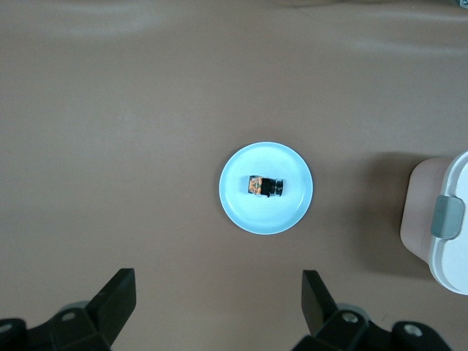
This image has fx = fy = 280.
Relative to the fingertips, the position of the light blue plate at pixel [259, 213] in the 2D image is higher.
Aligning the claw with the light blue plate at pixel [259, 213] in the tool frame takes 6 cm to the right and 5 cm down.
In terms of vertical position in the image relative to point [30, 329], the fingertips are further up.
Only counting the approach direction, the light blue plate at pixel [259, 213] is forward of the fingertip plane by 42 cm.
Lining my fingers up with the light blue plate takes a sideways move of 6 cm to the right.
